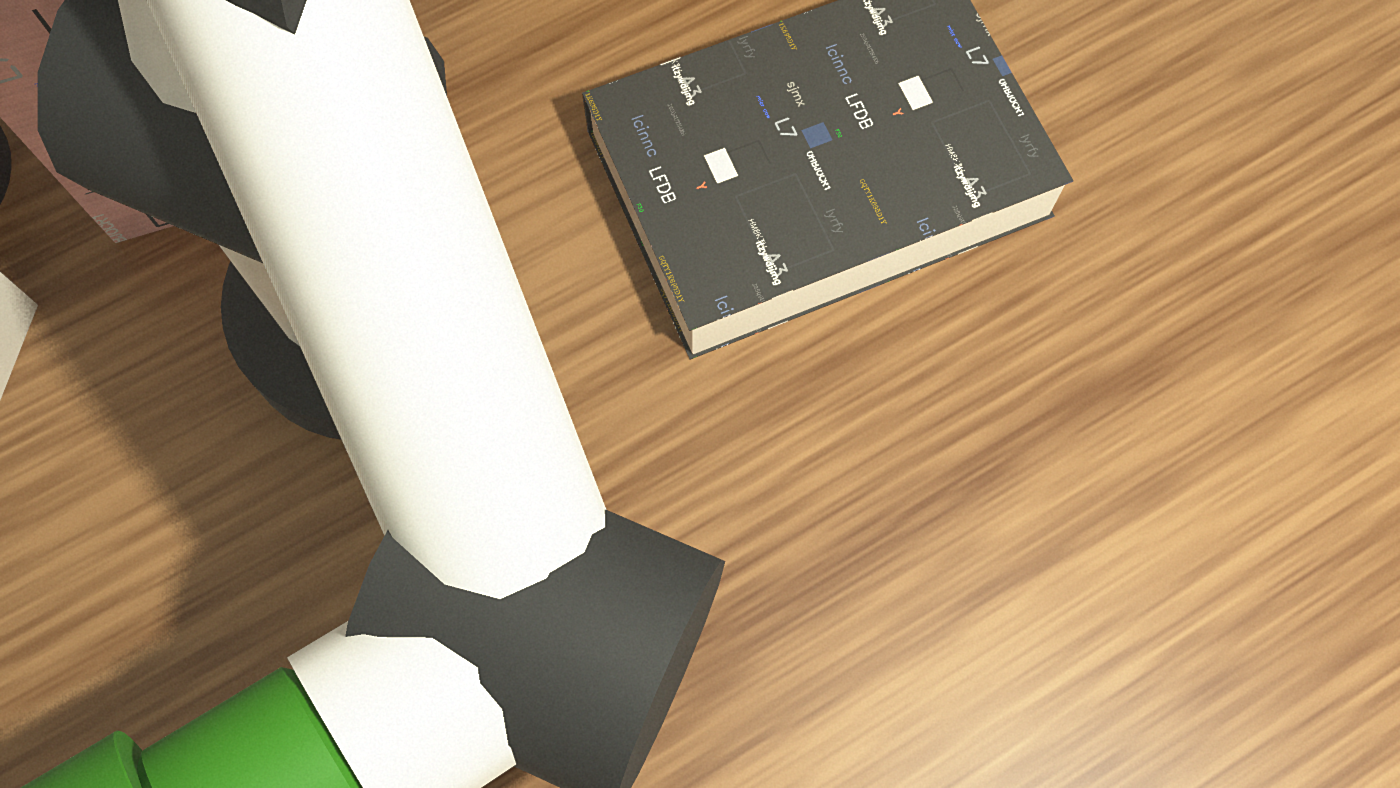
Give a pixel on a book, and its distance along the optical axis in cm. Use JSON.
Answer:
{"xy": [820, 160], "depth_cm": 59.0}

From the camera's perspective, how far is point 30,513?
0.57 m

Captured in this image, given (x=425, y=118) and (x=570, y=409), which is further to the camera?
(x=570, y=409)

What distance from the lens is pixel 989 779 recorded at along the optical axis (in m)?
0.54

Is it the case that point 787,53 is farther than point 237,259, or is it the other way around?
point 787,53

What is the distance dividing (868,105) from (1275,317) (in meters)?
0.20

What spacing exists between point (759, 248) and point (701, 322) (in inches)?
1.62

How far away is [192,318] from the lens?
0.60m

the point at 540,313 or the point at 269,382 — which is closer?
the point at 269,382

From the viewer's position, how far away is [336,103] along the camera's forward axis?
1.175ft

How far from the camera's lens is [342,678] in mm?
396

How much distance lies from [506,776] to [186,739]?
0.17 metres

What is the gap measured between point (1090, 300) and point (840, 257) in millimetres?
118

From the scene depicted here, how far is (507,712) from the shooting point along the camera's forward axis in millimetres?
402

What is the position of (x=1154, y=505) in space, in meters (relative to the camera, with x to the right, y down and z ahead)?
(0.189, 0.046, 0.575)

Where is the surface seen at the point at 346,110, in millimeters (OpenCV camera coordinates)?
(-92, -74, 359)

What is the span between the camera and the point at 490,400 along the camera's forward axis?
1.274ft

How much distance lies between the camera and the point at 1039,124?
59.6 cm
